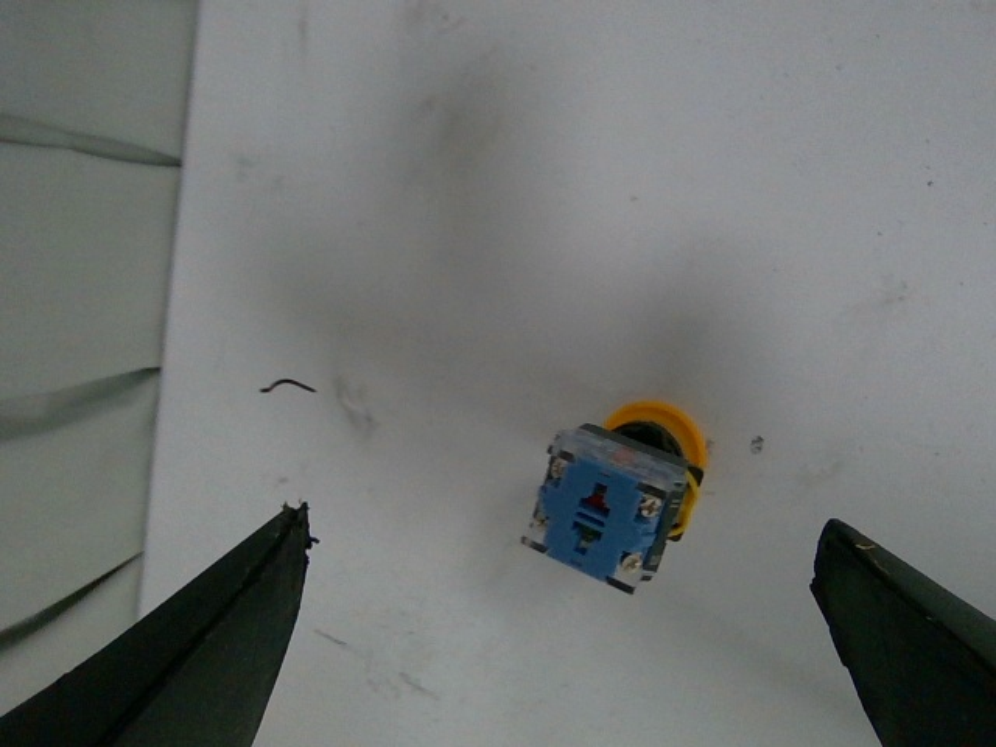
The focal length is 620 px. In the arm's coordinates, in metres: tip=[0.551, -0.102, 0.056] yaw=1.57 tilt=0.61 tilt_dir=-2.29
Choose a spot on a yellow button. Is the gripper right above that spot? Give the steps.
Yellow button: pixel (610, 508)
Where the gripper would land: (693, 401)
Gap right in the image ~ -0.007 m
Gap up in the image ~ -0.017 m
Image right, in the arm's axes = (cos(yaw), sin(yaw)) = (cos(1.57), sin(1.57)) = (0.001, 1.000)
Image up, in the arm's axes = (-sin(yaw), cos(yaw)) = (-1.000, 0.001)
Move = gap right * image right + gap up * image up = -0.007 * (0.001, 1.000) + (-0.017) * (-1.000, 0.001) = (0.017, -0.007) m
Goal = tip + move = (0.551, -0.102) + (0.017, -0.007) = (0.568, -0.109) m
Length of the move = sqrt(0.017**2 + (-0.007)**2) = 0.018 m
Lined up (within 0.02 m)? 0.018 < 0.02, so yes
